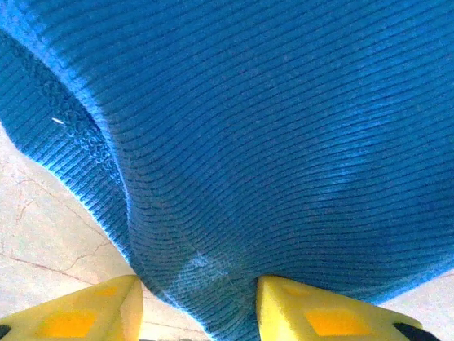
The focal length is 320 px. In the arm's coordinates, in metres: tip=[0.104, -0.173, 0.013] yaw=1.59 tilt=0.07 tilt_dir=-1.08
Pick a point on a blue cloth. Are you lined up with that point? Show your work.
Blue cloth: pixel (249, 126)
Going straight down, the gripper lands at: (199, 291)
Error right in the picture ≈ 0.011 m
Error up in the picture ≈ 0.051 m
Picture right, in the arm's axes = (cos(yaw), sin(yaw)) = (cos(1.59), sin(1.59)) = (-0.019, 1.000)
Picture up, in the arm's axes = (-sin(yaw), cos(yaw)) = (-1.000, -0.019)
Move = error right · picture right + error up · picture up = 0.011 · (-0.019, 1.000) + 0.051 · (-1.000, -0.019) = (-0.051, 0.010) m
Goal = tip + move = (0.104, -0.173) + (-0.051, 0.010) = (0.053, -0.163) m
Distance to move = √((-0.051)² + 0.010²) = 0.052 m
Lined up (within 0.02 m)? 0.052 ≥ 0.02, so no
